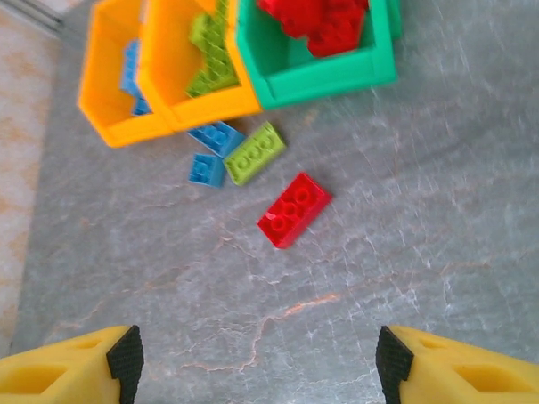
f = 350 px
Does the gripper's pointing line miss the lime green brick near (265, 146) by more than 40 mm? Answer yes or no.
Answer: no
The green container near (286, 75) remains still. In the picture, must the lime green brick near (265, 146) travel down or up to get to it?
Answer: up
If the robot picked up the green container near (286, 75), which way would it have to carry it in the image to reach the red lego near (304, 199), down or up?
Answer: down
